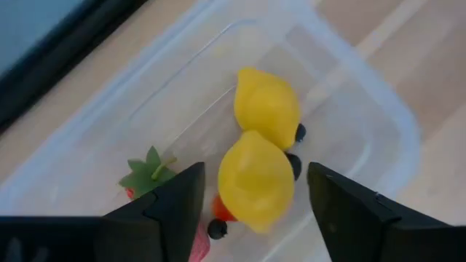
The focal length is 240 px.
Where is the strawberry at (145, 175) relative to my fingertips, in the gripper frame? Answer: Left: 81 mm, down: 40 mm and forward: 67 mm
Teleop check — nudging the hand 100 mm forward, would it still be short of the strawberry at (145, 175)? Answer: No
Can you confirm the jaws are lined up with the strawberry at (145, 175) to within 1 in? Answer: No
